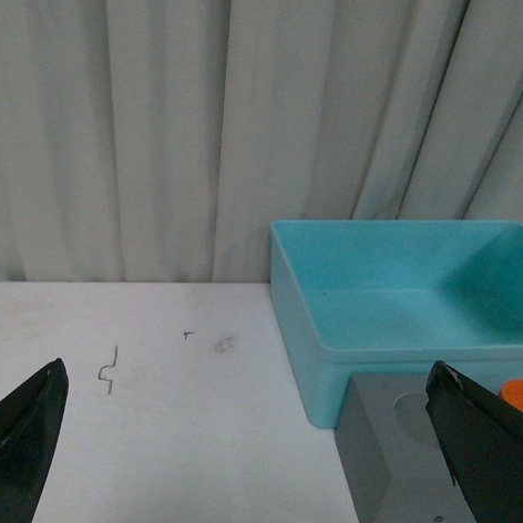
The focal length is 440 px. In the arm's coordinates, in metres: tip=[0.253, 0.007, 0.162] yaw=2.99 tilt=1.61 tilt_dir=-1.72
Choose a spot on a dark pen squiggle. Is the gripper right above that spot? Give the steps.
Dark pen squiggle: pixel (113, 363)
Going straight down, the gripper lands: below the picture
Gap right in the picture ≈ -0.089 m
Gap up in the picture ≈ 0.290 m
Picture right, in the arm's axes = (cos(yaw), sin(yaw)) = (cos(2.99), sin(2.99)) = (-0.989, 0.151)
Picture up, in the arm's axes = (-sin(yaw), cos(yaw)) = (-0.151, -0.989)
Move = gap right × picture right + gap up × picture up = -0.089 × (-0.989, 0.151) + 0.290 × (-0.151, -0.989) = (0.044, -0.300) m
New position = tip + move = (0.253, 0.007) + (0.044, -0.300) = (0.297, -0.293) m
Distance to move = √(0.044² + (-0.300)²) = 0.303 m
Lined up (within 0.02 m)? 0.303 ≥ 0.02, so no
